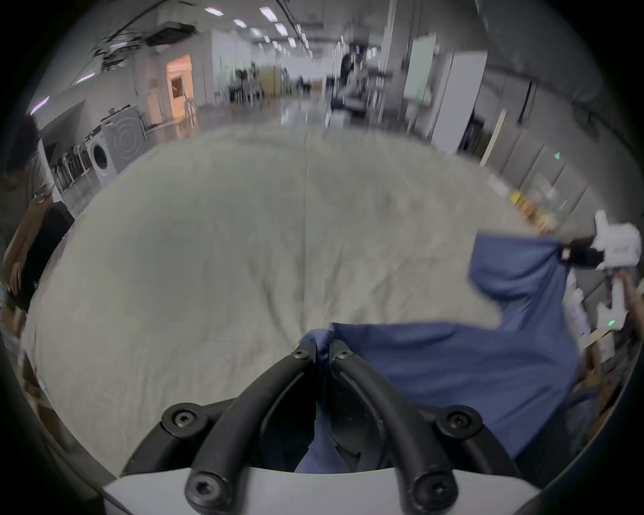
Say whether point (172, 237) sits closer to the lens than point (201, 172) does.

Yes.

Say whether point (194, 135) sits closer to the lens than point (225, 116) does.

Yes.

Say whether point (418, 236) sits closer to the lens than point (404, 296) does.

No.

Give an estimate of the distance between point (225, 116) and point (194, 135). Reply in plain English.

The distance of point (225, 116) from point (194, 135) is about 412.8 centimetres.

